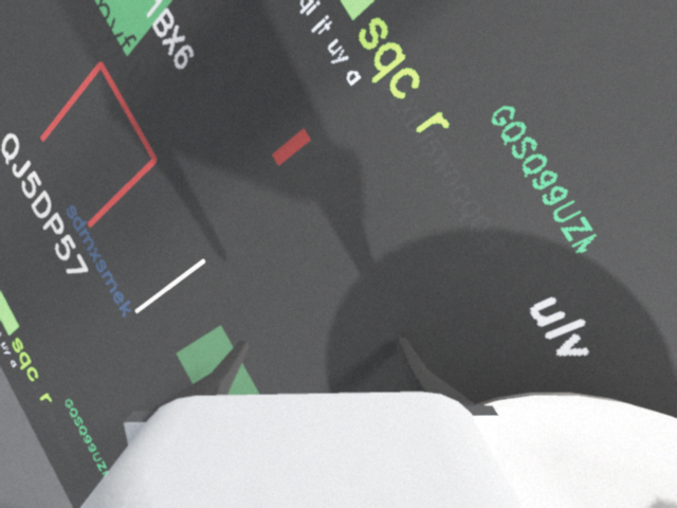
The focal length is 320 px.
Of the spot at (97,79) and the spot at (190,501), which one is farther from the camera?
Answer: spot at (97,79)
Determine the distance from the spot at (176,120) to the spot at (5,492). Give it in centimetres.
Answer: 249.9
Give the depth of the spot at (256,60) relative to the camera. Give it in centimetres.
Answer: 17.9
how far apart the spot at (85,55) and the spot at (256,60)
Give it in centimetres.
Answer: 13.4
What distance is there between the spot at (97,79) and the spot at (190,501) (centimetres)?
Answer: 26.1
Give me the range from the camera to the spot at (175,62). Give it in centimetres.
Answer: 19.6
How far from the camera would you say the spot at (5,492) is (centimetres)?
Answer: 164.3
